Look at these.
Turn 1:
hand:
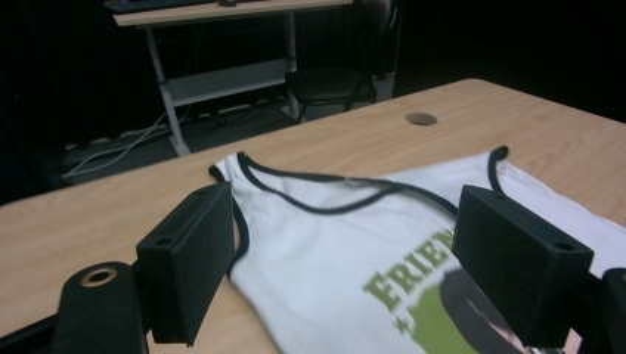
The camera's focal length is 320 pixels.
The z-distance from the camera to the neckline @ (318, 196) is 33.9 cm.
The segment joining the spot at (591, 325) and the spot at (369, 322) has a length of 18.0 cm.
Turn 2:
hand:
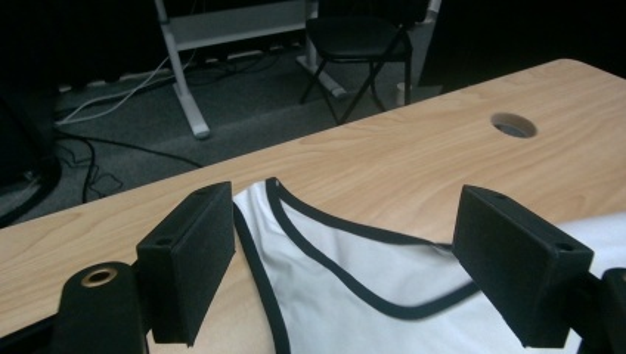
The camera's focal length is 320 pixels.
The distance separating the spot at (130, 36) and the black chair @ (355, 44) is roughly 116.8 cm.
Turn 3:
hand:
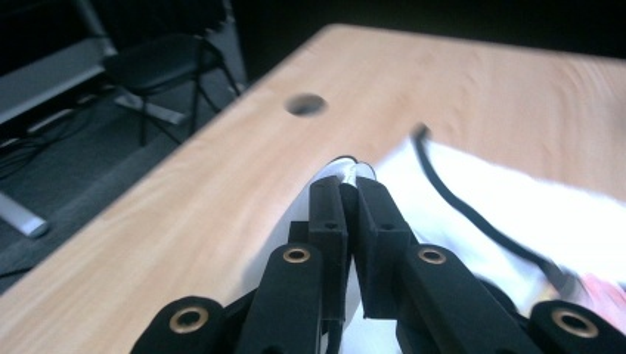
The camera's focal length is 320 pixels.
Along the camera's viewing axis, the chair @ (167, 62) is 112.9 cm out.
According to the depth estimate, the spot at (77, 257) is 26.1 cm from the camera.
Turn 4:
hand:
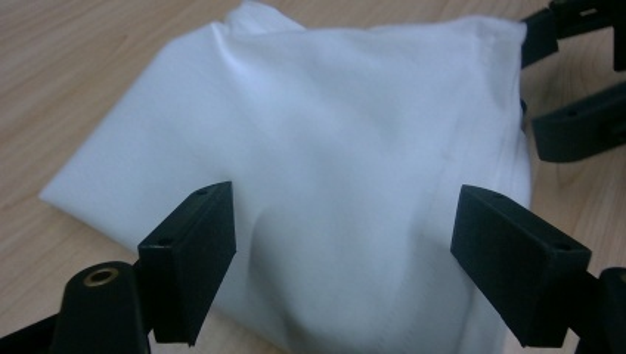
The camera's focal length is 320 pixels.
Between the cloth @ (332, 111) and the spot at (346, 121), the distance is 0.8 cm.
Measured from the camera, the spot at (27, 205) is 15.5 cm away.
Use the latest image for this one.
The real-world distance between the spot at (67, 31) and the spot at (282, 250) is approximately 24.4 cm.
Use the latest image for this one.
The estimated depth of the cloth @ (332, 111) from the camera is 14.1 cm.
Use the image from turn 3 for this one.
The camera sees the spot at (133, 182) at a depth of 133.9 cm.
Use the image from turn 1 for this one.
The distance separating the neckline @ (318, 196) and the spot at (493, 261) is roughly 26.0 cm.
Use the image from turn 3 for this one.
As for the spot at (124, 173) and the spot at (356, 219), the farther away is the spot at (124, 173).
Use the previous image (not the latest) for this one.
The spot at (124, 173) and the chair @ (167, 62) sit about 55.3 cm from each other.
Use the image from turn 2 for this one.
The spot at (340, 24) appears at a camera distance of 130.8 cm.
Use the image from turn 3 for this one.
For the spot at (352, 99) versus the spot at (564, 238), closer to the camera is the spot at (564, 238).
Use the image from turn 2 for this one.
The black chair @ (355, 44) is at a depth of 116.5 cm.
